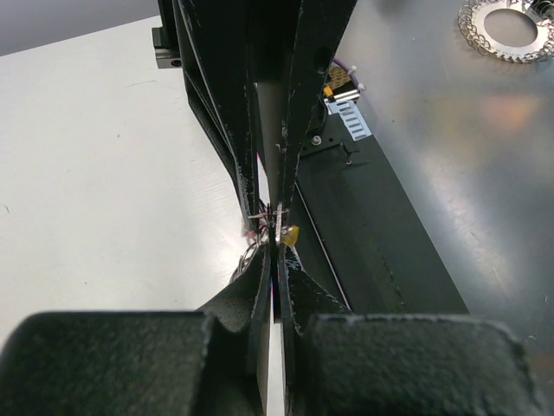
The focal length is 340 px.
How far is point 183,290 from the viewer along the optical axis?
1.348ft

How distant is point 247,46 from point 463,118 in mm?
482

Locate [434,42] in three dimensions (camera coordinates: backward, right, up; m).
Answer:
(-0.553, 0.257, 0.281)

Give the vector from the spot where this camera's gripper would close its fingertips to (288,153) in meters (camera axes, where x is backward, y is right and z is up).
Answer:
(0.001, 0.006, 0.043)

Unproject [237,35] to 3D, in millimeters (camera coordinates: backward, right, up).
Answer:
(-114, -14, 60)

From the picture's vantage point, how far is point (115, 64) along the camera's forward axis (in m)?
0.537

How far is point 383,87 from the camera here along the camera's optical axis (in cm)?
51.9

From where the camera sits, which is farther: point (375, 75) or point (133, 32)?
point (133, 32)

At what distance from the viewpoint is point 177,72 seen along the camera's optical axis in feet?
1.743

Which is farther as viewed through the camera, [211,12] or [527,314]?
[527,314]

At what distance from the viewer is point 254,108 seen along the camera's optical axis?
0.451 feet

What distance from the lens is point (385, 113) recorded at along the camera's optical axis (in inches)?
19.74

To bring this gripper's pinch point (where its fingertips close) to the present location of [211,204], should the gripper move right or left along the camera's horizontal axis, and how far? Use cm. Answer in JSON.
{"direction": "left", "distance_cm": 8.8}

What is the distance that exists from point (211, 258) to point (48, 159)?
279mm

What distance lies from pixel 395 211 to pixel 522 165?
201 millimetres

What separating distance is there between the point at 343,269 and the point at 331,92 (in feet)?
0.888

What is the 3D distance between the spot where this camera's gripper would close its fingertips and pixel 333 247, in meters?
0.289

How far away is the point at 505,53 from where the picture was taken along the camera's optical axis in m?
0.539

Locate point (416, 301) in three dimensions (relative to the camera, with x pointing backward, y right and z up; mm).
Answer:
(-404, 165, -105)

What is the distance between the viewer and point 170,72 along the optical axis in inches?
20.92

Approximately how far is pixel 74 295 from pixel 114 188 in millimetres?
144

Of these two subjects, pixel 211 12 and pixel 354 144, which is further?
pixel 354 144

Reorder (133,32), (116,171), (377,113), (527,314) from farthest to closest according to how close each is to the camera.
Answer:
1. (133,32)
2. (377,113)
3. (116,171)
4. (527,314)

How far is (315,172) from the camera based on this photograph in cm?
46.6

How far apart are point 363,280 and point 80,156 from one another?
0.421m

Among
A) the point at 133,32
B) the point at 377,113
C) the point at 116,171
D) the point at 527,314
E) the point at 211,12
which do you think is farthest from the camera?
the point at 133,32

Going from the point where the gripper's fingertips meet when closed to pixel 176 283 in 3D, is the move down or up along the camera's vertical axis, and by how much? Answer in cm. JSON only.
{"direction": "down", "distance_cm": 6.9}
